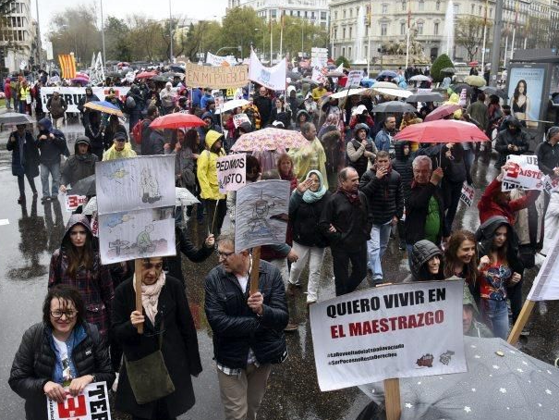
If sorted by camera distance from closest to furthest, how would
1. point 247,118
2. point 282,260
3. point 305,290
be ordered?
point 282,260, point 305,290, point 247,118

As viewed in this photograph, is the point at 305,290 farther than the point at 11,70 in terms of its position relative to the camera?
No

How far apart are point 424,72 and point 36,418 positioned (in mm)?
45161

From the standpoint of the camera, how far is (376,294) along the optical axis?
2.61 metres

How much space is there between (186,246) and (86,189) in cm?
188

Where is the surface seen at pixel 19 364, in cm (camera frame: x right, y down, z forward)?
(-149, 89, 354)

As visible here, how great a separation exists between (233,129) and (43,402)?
10.6 meters

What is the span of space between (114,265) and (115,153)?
4742 mm

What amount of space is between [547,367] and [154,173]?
2.32 m

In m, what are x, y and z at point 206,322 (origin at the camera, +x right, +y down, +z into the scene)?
(-0.79, 1.21, 6.65)

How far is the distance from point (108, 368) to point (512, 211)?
4735 mm

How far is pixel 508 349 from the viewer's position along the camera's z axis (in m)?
3.04

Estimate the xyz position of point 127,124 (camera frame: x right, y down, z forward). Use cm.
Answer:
(-570, -319, 2342)

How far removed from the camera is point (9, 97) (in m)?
31.4

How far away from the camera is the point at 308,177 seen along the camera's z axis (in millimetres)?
6352

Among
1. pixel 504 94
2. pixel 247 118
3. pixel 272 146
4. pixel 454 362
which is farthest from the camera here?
pixel 504 94

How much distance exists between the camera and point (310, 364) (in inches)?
227

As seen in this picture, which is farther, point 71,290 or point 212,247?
point 212,247

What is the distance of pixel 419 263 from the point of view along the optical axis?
14.8ft

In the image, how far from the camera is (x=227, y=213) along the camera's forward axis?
7026mm

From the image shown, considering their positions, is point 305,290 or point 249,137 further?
point 249,137

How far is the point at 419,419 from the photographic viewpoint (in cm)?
262

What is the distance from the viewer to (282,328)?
4027mm
